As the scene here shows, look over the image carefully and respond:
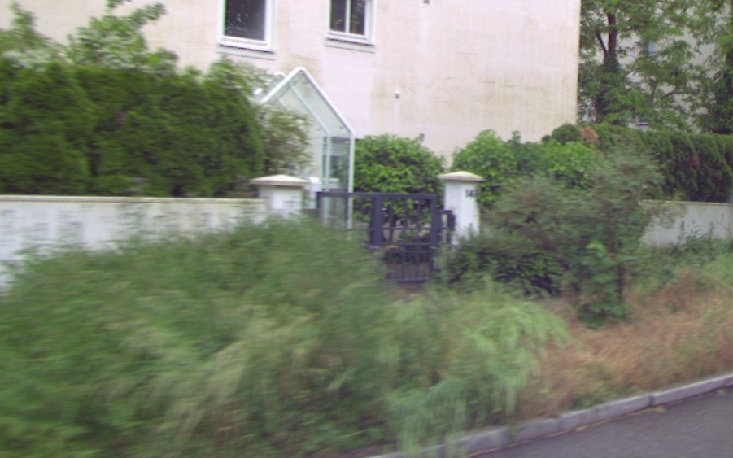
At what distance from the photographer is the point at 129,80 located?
28.8ft

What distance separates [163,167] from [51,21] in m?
5.40

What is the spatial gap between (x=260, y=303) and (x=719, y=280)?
4.71 metres

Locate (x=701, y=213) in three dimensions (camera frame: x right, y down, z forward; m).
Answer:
(6.34, -0.26, 14.60)

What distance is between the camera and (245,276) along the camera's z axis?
5.58 meters

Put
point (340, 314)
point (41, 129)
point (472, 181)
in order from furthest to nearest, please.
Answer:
point (472, 181) → point (340, 314) → point (41, 129)

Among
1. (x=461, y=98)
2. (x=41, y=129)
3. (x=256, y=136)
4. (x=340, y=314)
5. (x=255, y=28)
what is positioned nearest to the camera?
(x=41, y=129)

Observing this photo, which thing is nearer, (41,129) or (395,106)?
(41,129)

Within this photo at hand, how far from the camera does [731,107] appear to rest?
21181 mm

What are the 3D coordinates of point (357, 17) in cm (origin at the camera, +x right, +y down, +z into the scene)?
(-17, -442, 1753)

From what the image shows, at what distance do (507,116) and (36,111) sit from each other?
35.6ft

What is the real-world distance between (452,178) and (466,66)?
6.05 m

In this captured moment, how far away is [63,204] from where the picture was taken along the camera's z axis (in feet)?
26.6

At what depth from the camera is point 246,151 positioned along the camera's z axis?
31.1 ft

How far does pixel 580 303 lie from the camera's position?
6.94 metres

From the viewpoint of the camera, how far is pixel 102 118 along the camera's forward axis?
28.1 ft

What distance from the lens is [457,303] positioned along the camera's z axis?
22.9ft

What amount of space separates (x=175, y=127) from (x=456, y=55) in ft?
28.7

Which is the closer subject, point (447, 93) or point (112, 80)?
point (112, 80)

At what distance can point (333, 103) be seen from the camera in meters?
15.1

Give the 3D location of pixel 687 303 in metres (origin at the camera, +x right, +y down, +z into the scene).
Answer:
(3.11, 0.70, 7.52)

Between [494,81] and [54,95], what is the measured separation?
10389 mm

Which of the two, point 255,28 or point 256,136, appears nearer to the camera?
point 256,136
